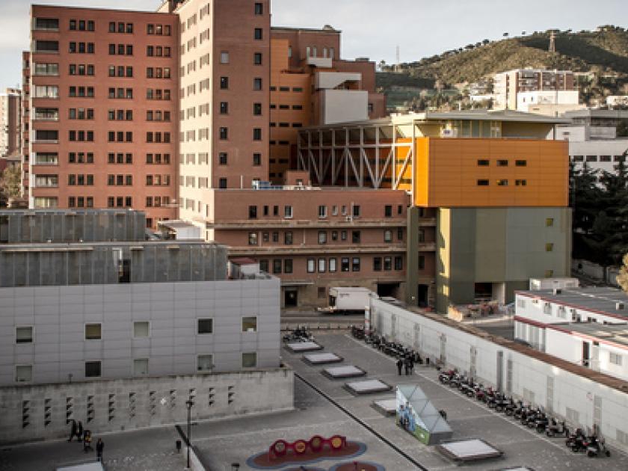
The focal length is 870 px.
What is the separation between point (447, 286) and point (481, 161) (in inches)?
449

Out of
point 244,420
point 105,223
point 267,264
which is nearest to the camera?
point 244,420

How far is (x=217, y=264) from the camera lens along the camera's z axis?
44.8 meters

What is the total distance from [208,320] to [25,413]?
9.39 meters

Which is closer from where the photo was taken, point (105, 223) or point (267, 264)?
point (105, 223)

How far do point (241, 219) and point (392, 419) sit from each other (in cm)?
3461

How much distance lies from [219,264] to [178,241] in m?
5.10

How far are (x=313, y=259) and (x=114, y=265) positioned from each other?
35.4 metres

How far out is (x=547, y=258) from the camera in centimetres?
7792

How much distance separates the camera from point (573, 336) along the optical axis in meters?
47.7

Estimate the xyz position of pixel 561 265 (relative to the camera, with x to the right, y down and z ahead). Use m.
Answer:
(22.49, 2.69, 78.33)

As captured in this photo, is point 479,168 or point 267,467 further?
point 479,168

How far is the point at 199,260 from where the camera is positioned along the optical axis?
146ft

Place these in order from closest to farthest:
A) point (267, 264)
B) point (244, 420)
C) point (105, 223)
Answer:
point (244, 420)
point (105, 223)
point (267, 264)

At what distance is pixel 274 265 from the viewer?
7541 cm

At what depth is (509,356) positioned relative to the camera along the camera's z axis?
45.6 m

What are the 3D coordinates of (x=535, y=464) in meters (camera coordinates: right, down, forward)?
(9.37, 9.68, 36.39)

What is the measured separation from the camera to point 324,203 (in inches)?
3012

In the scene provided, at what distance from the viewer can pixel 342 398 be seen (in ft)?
156

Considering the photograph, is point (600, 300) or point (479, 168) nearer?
point (600, 300)

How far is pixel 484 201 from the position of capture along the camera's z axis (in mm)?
76057

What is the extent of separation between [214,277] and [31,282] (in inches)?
354

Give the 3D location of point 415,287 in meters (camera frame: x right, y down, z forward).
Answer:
(9.12, 4.68, 77.75)
